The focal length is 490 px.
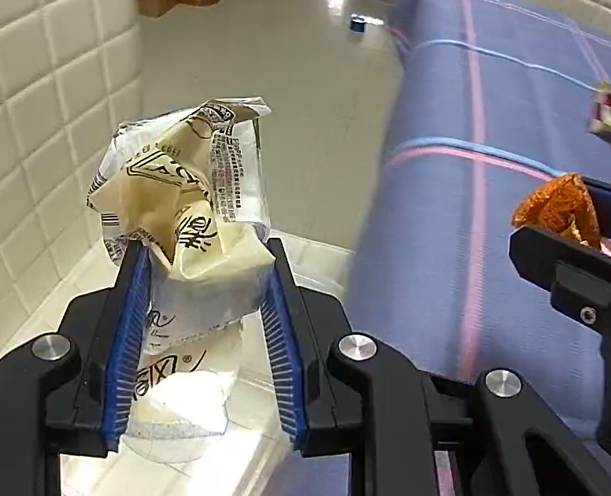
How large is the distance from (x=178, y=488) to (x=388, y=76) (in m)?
1.787

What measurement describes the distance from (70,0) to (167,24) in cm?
177.3

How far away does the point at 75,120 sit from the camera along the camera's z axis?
17.12 inches

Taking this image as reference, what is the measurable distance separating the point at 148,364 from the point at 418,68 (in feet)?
1.130

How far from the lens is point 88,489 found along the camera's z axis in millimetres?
369

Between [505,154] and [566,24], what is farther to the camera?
[566,24]

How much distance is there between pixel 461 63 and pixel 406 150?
0.131 m

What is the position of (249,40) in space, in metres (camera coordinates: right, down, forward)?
(-0.221, -0.868, 1.907)

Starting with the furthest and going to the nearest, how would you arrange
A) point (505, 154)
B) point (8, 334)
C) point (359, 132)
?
1. point (359, 132)
2. point (8, 334)
3. point (505, 154)

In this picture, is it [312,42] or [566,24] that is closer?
[566,24]

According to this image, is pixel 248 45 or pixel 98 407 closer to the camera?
pixel 98 407

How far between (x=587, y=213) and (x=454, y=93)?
0.220 m

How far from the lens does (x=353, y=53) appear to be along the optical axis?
1.964m

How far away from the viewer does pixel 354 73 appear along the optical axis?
184.1cm

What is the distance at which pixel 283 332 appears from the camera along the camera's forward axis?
92mm

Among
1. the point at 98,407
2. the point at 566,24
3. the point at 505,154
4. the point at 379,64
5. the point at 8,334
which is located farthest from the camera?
the point at 379,64

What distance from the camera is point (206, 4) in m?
2.094

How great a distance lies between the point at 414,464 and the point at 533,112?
343mm

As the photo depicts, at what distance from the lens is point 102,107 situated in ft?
1.532

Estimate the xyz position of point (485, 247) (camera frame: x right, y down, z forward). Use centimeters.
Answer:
(9.3, 0.3, 24.0)

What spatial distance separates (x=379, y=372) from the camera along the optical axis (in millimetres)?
80

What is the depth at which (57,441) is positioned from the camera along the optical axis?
0.065 meters

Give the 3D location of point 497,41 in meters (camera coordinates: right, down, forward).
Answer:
(0.196, -0.187, 0.420)
